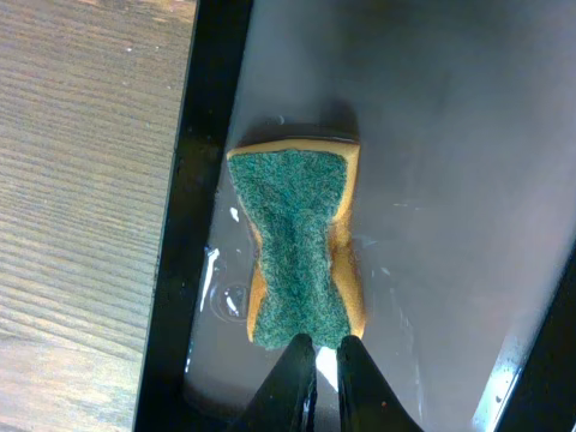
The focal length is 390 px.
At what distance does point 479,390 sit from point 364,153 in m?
0.14

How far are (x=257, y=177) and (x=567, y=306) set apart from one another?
157 millimetres

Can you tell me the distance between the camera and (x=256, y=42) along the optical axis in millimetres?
173

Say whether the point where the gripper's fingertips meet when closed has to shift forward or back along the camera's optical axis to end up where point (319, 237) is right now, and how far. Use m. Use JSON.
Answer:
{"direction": "forward", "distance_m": 0.063}

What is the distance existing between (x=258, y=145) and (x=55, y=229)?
0.12 m

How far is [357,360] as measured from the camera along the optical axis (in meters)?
0.08

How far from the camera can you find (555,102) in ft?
0.52

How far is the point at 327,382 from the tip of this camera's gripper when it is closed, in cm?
11.8

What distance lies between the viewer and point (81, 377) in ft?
0.77

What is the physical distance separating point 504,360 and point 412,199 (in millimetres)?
99

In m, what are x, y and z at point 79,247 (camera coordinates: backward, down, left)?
(-0.214, 0.017, 0.108)

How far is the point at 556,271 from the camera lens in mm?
176

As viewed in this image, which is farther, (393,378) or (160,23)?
(393,378)

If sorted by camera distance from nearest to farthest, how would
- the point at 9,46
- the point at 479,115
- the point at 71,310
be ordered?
1. the point at 479,115
2. the point at 9,46
3. the point at 71,310

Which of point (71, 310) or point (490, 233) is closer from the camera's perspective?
point (490, 233)

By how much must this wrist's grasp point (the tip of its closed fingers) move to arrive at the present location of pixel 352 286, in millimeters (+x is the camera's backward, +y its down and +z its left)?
(-75, -3, -20)

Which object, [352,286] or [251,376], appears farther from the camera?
[251,376]

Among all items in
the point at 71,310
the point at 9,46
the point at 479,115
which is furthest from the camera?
the point at 71,310

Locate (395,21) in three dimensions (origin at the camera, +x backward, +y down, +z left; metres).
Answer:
(-0.163, -0.084, -0.046)

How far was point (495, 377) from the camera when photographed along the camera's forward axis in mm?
193

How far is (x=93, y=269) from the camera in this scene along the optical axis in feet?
0.71

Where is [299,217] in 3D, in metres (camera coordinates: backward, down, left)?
(-0.158, 0.001, -0.005)

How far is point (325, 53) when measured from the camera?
17.0 cm

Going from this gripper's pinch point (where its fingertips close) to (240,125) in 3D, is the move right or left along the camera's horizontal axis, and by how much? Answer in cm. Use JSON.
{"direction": "left", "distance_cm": 3.0}

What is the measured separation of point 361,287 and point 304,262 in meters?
0.05

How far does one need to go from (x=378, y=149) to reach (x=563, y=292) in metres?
0.11

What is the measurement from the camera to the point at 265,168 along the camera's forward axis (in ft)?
0.52
